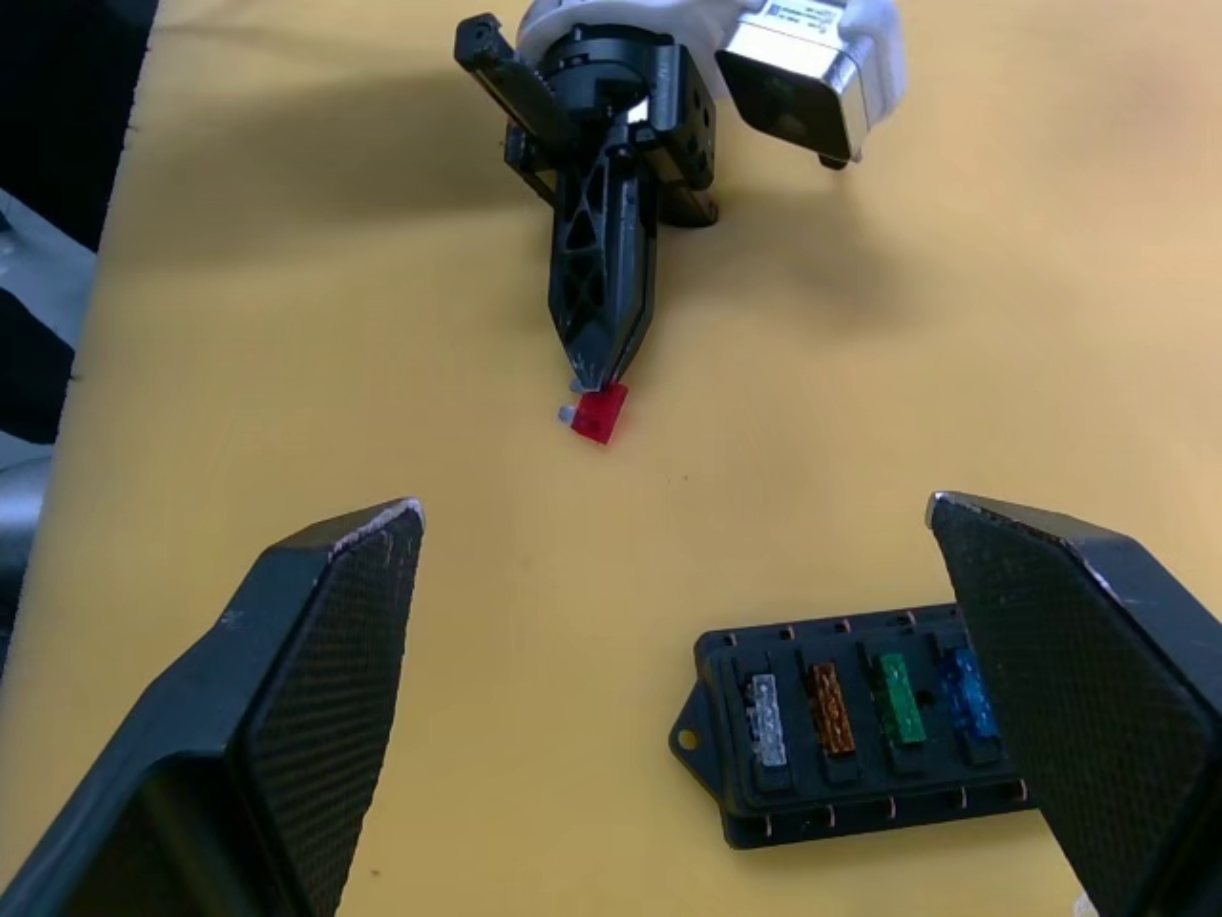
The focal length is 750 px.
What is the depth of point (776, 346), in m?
0.243
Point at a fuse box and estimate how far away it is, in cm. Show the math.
Location: (869, 717)
Edge pixels: (828, 620), (858, 832)
Size in the image = √((858 − 828)² + (832 − 620)²) = 214 px
Actual size ≈ 5.1 cm
Distance = focal length × actual size ÷ size in the image = 750 × 5.1 ÷ 214 = 17.9 cm
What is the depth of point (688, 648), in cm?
20.0
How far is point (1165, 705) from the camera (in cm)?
6.0
